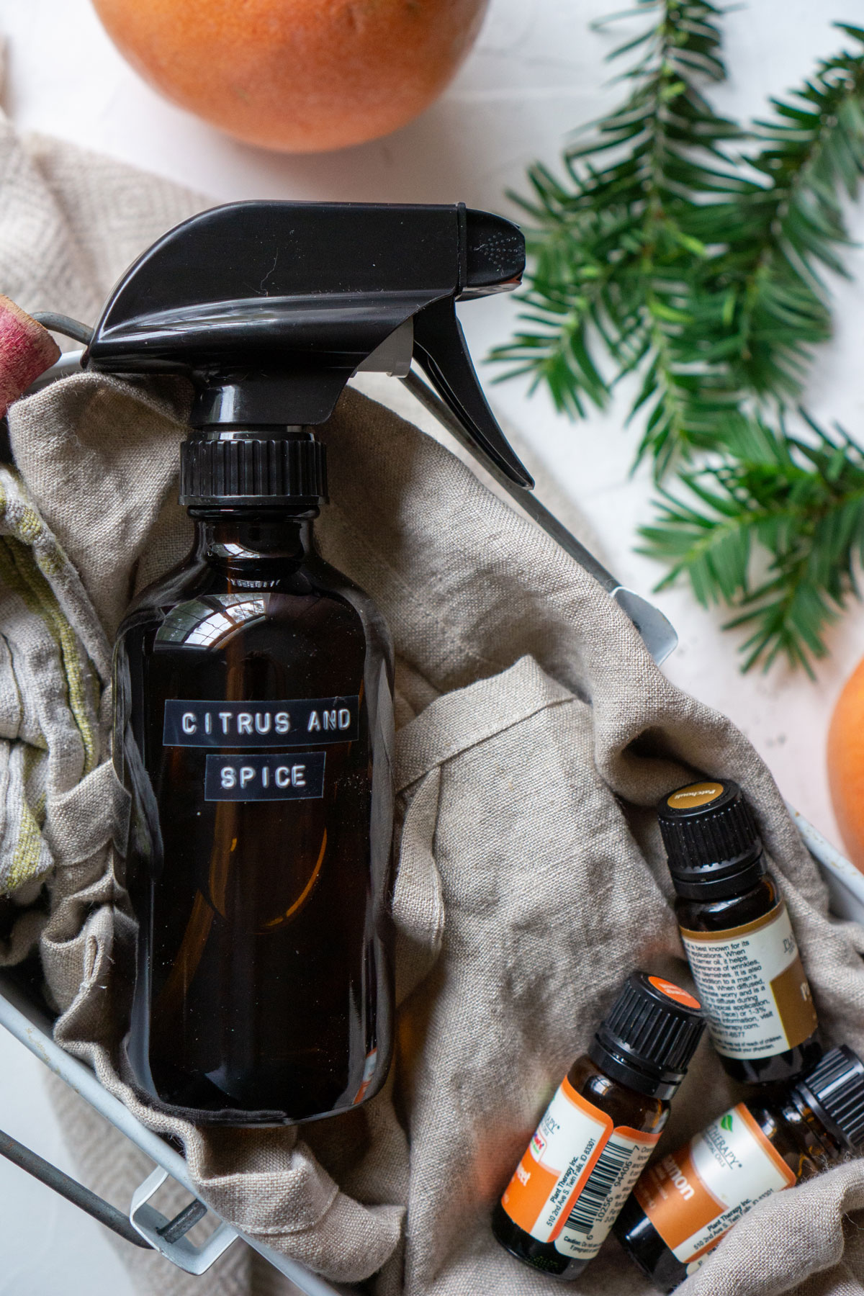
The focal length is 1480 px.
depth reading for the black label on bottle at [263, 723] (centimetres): 30.2
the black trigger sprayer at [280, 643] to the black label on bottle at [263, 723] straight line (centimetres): 1.7
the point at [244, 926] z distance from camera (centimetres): 31.0
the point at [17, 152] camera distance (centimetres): 38.2
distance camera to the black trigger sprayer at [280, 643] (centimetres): 30.6
